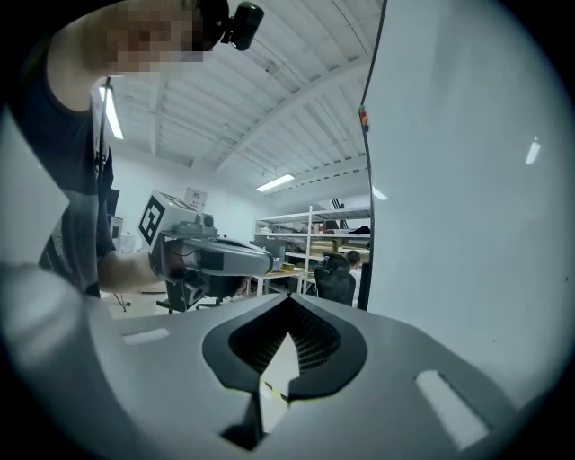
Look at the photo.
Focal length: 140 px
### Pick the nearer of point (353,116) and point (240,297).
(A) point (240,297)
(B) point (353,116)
(B) point (353,116)

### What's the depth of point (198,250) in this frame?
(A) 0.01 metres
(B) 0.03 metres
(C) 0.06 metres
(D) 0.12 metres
(D) 0.12 metres

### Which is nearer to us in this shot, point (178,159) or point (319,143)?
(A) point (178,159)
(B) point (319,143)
(B) point (319,143)

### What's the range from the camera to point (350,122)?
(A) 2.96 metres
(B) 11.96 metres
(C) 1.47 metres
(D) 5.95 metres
(C) 1.47 metres

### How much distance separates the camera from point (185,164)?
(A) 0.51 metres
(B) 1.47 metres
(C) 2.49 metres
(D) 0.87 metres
(C) 2.49 metres

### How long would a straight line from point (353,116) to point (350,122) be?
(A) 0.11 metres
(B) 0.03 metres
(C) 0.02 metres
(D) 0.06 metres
(A) 0.11 metres

